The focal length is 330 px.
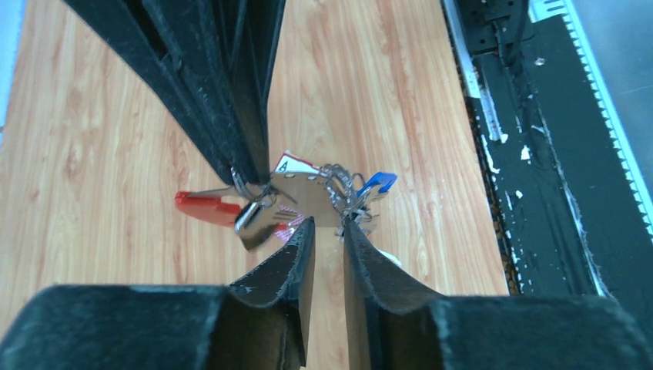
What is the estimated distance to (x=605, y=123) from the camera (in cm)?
33.1

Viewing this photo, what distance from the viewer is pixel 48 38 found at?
576 millimetres

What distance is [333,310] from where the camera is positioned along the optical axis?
35.3cm

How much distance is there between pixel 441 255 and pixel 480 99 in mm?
180

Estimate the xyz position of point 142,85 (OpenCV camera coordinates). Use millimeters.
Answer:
(-286, -154, 496)

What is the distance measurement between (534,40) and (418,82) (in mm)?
133

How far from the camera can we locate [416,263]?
0.344m

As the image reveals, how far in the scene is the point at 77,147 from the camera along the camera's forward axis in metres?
0.498

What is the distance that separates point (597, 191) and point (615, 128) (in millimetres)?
69

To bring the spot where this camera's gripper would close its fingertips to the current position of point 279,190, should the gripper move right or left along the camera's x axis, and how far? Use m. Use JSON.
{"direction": "left", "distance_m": 0.023}

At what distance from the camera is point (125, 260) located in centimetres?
42.8

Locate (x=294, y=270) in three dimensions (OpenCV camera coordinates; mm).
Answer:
(-10, 22, 90)

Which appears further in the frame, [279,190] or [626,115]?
[626,115]

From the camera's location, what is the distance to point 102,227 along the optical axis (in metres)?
0.450

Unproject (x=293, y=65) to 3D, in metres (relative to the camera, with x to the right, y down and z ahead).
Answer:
(-0.052, -0.162, 0.440)

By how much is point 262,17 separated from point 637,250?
371mm

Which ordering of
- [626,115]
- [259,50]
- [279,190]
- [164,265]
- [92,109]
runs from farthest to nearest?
[92,109], [164,265], [626,115], [279,190], [259,50]

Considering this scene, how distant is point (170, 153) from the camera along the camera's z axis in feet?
1.485

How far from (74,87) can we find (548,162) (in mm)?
679

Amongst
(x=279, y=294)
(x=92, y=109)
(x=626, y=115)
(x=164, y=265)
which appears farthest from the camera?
(x=92, y=109)

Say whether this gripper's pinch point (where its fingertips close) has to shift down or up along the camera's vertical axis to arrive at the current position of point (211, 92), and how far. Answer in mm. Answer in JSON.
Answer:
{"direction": "up", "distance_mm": 44}

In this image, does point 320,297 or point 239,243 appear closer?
point 320,297

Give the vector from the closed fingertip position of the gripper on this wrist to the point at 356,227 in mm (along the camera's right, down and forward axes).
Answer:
(11, -2, -14)

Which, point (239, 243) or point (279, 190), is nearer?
point (279, 190)

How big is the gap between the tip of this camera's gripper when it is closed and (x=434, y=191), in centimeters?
23.6

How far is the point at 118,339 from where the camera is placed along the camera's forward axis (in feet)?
0.103

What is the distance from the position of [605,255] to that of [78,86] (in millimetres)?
734
